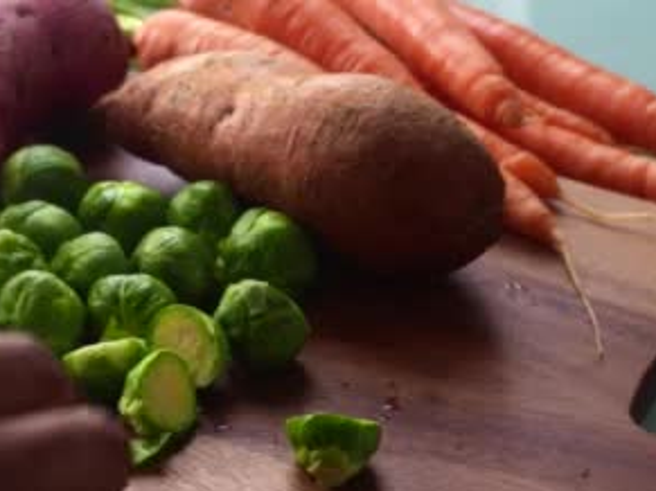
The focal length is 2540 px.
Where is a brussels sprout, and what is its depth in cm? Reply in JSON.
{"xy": [262, 325], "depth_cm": 86.0}
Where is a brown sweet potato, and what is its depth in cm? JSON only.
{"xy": [321, 156], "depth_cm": 90.9}
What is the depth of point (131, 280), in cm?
87.7
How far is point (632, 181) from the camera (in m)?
1.001
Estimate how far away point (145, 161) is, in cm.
98.8
